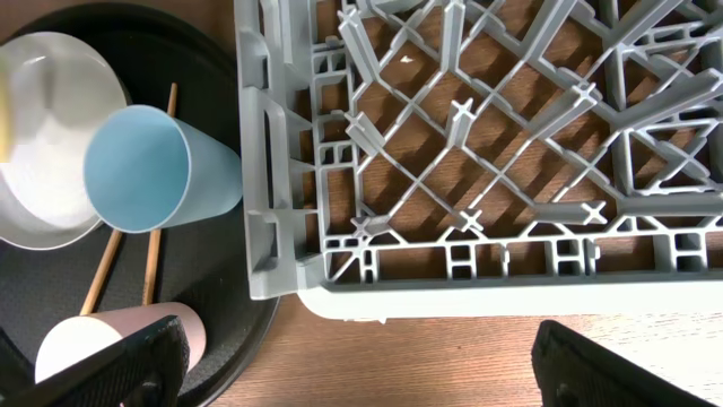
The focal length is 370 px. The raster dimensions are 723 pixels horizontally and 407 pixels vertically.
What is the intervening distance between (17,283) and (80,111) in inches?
6.92

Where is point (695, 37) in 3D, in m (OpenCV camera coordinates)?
(0.207, -0.101, 0.224)

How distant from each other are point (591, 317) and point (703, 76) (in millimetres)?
162

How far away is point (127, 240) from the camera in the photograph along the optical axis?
12.65 inches

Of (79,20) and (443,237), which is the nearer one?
(443,237)

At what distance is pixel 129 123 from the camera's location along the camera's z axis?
227 mm

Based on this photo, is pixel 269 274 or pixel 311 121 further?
pixel 311 121

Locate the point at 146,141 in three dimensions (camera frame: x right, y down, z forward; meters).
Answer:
(-0.145, -0.042, 0.249)

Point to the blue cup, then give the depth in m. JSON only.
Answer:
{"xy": [158, 170], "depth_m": 0.270}

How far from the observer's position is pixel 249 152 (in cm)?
18.9

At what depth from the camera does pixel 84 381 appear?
6.2cm

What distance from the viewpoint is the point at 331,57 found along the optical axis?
0.880 ft

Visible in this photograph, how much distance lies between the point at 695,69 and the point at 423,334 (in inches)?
9.83

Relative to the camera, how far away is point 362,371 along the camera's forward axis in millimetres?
280

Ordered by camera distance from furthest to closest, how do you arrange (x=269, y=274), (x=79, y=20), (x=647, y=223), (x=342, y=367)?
(x=79, y=20)
(x=342, y=367)
(x=647, y=223)
(x=269, y=274)

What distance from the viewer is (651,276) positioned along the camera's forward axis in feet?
0.737

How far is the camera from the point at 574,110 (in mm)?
169

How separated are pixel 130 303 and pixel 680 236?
1.368 feet
